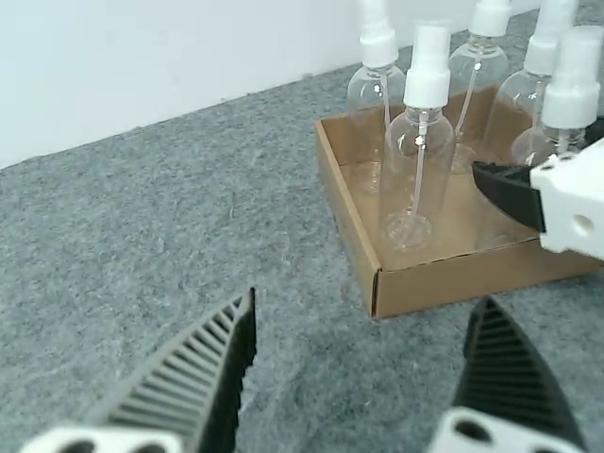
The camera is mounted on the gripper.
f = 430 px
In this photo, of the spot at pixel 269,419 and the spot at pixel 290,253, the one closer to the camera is the spot at pixel 269,419.
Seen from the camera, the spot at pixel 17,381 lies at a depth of 26 centimetres.
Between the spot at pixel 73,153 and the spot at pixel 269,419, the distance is 34 centimetres.
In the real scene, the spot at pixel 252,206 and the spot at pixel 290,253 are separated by 6 centimetres, point to point.
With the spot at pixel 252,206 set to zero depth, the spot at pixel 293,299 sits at -7 centimetres.
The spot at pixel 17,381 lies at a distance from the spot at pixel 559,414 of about 29 centimetres.
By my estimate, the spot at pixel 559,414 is 8 centimetres from the camera.
